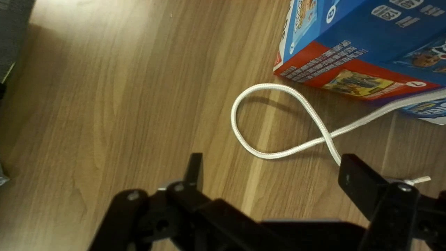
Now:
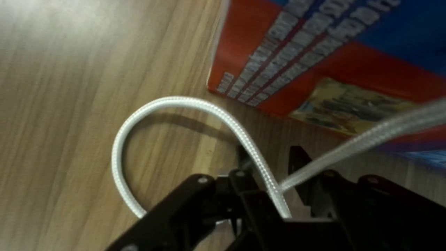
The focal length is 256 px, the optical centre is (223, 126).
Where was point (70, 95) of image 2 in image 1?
[199, 73]
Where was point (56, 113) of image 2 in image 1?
[193, 83]
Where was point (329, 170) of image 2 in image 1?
on the gripper
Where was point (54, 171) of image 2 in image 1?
[194, 115]
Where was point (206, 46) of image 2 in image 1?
[271, 42]
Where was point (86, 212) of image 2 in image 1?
[210, 137]
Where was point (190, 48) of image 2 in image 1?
[262, 44]
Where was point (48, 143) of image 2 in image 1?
[190, 100]
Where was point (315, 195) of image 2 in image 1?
on the gripper
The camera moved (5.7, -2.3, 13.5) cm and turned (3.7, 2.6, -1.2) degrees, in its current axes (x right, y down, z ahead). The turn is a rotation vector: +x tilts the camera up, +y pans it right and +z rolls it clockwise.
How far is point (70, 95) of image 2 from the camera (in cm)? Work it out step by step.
Same point in image 1: (199, 73)
Lens distortion: small
Corrected for the turn = (199, 73) rotated by (-3.7, -2.6, 1.2) degrees = (188, 89)
Parallax in x = 188 - 70 = 118 px
Pixels from centre = 188 - 223 = -35 px
Depth = (focal length * move right - pixels from centre * move ahead) / parallax = (256 * 5.7 - (-35) * 13.5) / 118 = (1459.2 - (-472.5)) / 118 = 1931.7 / 118 = 16.4 cm
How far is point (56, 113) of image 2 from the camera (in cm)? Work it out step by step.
Same point in image 1: (193, 83)
Lens distortion: small
Corrected for the turn = (193, 83) rotated by (-3.7, -2.6, 1.2) degrees = (182, 99)
Parallax in x = 182 - 56 = 126 px
Pixels from centre = 182 - 223 = -41 px
Depth = (focal length * move right - pixels from centre * move ahead) / parallax = (256 * 5.7 - (-41) * 13.5) / 126 = (1459.2 - (-553.5)) / 126 = 2012.7 / 126 = 16.0 cm
